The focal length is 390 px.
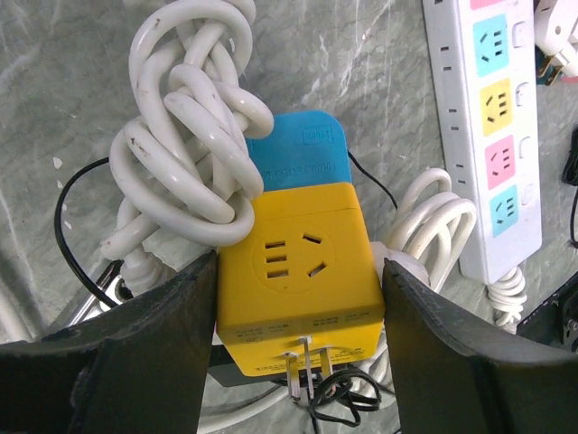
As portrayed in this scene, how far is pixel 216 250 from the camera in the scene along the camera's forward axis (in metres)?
0.149

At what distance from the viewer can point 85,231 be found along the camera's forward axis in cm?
19.9

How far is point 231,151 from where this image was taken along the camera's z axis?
0.411 feet

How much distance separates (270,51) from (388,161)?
0.365ft

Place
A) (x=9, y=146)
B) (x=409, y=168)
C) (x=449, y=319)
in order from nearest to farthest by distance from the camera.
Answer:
1. (x=449, y=319)
2. (x=9, y=146)
3. (x=409, y=168)

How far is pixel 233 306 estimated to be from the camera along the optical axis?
134mm

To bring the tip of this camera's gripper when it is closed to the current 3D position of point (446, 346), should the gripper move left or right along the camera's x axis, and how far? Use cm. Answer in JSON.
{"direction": "right", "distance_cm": 2.4}

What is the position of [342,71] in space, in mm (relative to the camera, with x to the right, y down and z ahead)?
(34, -90, 241)

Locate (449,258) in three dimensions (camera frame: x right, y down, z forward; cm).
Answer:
(8.7, 2.2, 20.5)

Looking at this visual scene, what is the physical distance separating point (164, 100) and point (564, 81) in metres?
0.374

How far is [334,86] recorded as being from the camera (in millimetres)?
241

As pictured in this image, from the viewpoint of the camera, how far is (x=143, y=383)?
0.083 meters

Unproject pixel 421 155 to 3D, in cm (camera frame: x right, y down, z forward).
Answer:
(9.9, -4.6, 28.5)

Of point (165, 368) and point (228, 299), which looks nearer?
point (165, 368)

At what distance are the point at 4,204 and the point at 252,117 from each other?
12.5 cm

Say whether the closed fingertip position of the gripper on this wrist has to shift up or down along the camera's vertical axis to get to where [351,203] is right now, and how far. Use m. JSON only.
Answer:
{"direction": "up", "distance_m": 0.024}

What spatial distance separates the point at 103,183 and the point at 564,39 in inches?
12.58

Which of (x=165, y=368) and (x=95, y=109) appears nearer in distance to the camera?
(x=165, y=368)

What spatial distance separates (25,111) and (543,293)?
48.6cm

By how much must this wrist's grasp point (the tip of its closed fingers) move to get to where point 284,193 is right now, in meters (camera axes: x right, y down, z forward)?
(-0.008, -0.028, 0.012)

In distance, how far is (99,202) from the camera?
0.199m

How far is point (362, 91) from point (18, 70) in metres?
0.180

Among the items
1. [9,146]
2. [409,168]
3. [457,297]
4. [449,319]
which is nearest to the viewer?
[449,319]

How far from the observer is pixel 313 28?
22.6cm

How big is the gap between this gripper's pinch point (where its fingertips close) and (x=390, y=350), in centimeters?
4.4

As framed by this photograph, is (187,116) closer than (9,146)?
Yes

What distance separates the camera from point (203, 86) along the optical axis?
0.129 m
